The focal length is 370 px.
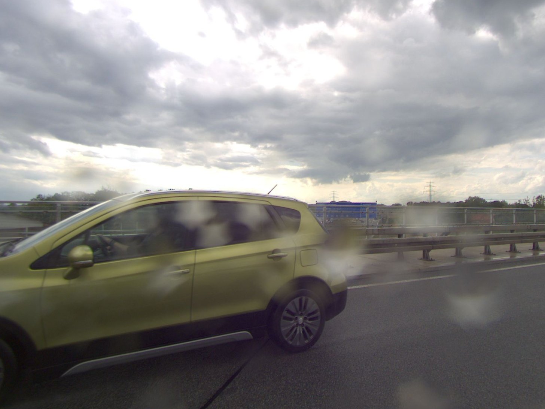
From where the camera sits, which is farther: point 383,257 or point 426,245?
point 426,245

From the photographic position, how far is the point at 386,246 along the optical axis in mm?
4238

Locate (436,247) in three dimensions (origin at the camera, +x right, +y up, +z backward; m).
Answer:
(5.04, -1.27, -11.11)

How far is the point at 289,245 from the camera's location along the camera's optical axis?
145 inches

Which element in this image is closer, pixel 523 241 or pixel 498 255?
pixel 498 255

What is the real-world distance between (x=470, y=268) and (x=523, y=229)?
4346 millimetres

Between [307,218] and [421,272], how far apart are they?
4.95 m

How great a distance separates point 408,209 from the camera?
44.4 ft

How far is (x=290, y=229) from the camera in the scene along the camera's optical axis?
154 inches

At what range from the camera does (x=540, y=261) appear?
9322 mm

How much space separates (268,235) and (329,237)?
0.66 metres

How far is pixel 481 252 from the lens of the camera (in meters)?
9.57

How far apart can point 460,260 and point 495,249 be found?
9.64ft

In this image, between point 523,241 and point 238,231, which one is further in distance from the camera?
point 523,241

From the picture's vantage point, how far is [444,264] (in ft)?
27.6

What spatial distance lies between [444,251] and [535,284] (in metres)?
3.44

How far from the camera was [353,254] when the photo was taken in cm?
388

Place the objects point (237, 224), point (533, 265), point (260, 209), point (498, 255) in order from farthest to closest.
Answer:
point (498, 255)
point (533, 265)
point (260, 209)
point (237, 224)

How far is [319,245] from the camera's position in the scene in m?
3.78

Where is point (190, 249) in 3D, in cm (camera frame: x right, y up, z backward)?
(-70, -37, -322)

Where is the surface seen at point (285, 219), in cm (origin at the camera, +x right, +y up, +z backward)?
(15, -16, -412)

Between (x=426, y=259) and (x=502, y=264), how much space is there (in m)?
1.86

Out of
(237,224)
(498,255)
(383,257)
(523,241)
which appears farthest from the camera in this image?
(523,241)
